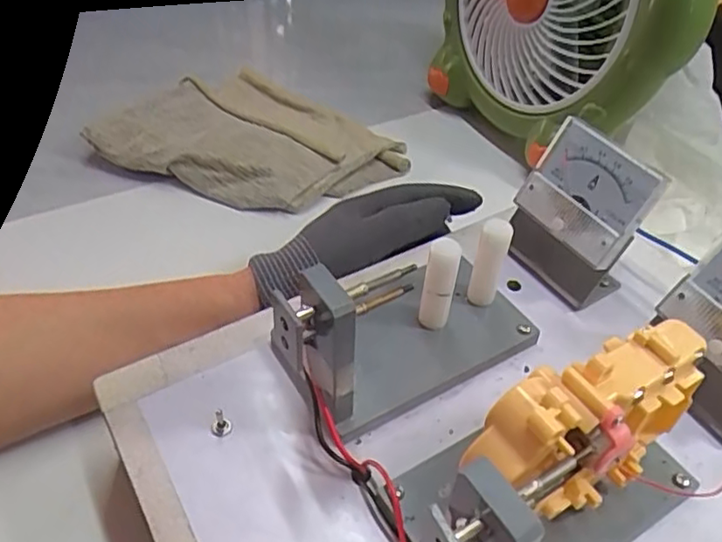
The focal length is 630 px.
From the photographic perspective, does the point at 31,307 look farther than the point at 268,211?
No

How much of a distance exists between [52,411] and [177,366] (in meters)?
0.08

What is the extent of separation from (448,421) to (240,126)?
35.3 cm

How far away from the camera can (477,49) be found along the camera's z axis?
1.706ft

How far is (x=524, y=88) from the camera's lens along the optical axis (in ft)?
1.66

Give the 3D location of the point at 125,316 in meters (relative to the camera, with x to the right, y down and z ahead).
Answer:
(-0.128, 0.025, 0.344)

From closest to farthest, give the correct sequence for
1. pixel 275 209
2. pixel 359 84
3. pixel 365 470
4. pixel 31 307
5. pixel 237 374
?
pixel 365 470 → pixel 237 374 → pixel 31 307 → pixel 275 209 → pixel 359 84

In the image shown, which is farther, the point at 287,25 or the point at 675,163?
the point at 287,25

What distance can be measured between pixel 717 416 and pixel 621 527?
3.05 inches

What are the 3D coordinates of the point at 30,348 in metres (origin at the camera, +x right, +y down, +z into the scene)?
(-0.173, 0.040, 0.330)

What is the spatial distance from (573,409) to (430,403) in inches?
4.15

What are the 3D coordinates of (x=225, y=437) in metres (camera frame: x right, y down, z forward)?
(-0.060, 0.074, 0.280)

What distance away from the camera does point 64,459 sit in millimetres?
343

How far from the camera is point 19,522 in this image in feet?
1.04

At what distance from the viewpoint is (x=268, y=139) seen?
0.53 metres

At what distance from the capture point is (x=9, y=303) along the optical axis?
34.3 cm

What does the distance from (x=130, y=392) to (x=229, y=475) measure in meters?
0.06

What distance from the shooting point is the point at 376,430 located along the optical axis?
0.932 ft

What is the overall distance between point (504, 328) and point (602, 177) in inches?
3.57

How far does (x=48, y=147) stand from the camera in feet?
1.73

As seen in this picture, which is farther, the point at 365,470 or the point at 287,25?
the point at 287,25

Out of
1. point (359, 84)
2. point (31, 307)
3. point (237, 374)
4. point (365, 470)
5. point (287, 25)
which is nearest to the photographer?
point (365, 470)

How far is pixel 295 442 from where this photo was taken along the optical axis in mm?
281
